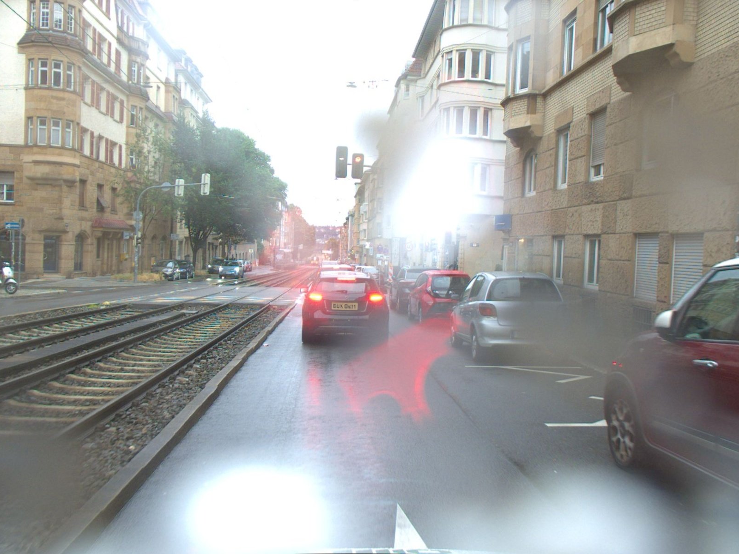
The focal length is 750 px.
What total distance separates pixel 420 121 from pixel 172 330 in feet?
146

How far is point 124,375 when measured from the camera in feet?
35.2

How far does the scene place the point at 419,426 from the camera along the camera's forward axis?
23.4 feet

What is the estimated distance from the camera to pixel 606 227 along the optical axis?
19.1 meters

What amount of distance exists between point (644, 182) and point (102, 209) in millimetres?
42500

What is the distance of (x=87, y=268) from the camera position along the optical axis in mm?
49425

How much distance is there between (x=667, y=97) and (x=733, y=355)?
13.5 meters

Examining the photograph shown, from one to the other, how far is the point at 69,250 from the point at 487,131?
26568 millimetres

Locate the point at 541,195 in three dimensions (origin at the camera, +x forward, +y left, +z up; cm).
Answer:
(2508, -575, 261)

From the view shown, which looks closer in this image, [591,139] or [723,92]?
[723,92]

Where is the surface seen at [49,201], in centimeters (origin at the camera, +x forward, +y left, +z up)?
(4407, 1908, 427)

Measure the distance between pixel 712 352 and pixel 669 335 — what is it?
2.27 feet

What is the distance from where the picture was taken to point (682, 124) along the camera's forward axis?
15.4m

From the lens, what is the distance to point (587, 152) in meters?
20.7

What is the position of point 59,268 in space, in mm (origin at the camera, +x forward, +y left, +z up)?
(45690, 19179, 482)

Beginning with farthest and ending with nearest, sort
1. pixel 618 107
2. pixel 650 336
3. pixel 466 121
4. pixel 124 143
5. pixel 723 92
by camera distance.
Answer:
pixel 124 143
pixel 466 121
pixel 618 107
pixel 723 92
pixel 650 336

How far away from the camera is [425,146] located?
191ft

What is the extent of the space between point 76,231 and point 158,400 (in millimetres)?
41591

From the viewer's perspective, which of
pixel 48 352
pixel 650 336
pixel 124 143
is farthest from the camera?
pixel 124 143

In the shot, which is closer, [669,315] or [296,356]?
[669,315]

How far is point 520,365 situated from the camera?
39.6 feet

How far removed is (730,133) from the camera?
1332 centimetres

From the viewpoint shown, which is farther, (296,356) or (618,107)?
(618,107)
